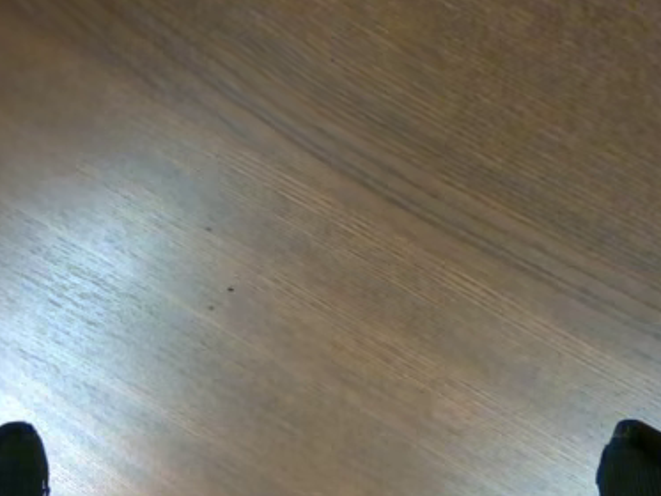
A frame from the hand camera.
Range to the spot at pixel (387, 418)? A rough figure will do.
30 centimetres.
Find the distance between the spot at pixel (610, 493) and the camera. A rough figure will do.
Somewhere near 9 centimetres.
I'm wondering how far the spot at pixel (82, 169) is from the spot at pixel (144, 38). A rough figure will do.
Around 8 centimetres.
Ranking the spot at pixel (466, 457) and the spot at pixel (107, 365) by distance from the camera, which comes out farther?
That would be the spot at pixel (107, 365).
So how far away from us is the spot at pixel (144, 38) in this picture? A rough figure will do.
Approximately 26 centimetres.
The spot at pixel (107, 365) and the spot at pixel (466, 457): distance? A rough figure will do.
Straight line: 21 centimetres.
